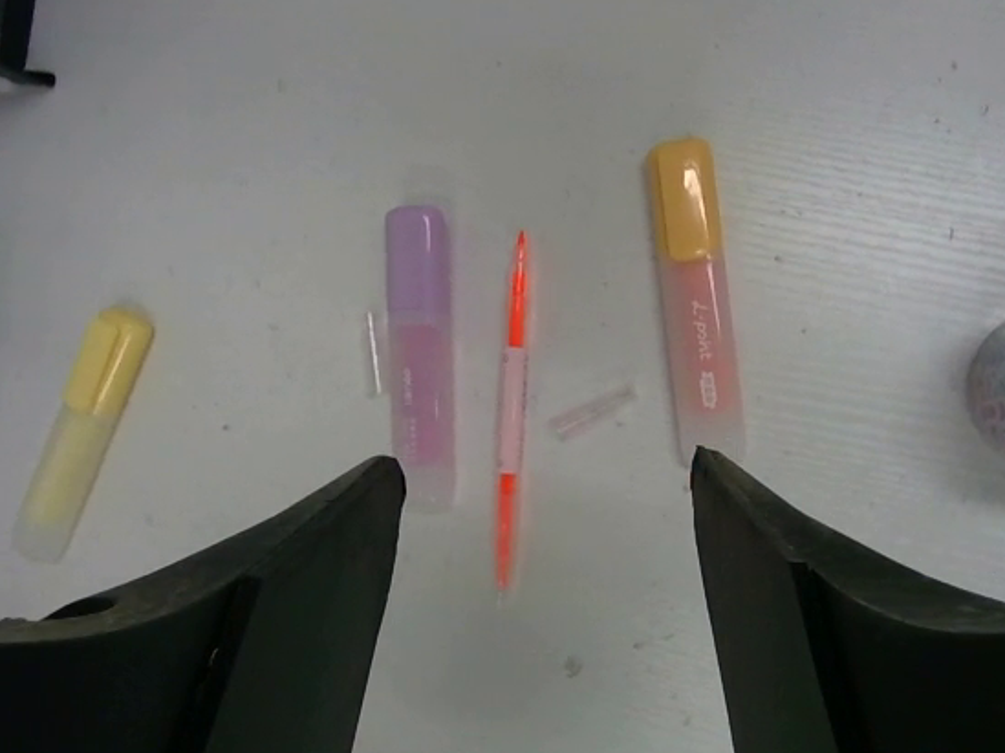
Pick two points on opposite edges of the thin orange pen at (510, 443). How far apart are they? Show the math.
Real span ≈ 14.1 cm
Endpoints: (502, 594), (522, 234)
Span in pixels = √((522 - 502)² + (594 - 234)²) = 361 px
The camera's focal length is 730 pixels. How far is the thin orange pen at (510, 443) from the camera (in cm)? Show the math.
Distance = focal length × real span / span in pixels = 730 × 14.1 / 361 = 28.5 cm
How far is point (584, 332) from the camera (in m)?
0.278
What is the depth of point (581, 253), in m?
0.279
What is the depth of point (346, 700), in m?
0.112
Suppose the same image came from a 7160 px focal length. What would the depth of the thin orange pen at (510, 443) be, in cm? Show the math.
Distance = focal length × real span / span in pixels = 7160 × 14.1 / 361 = 279.7 cm
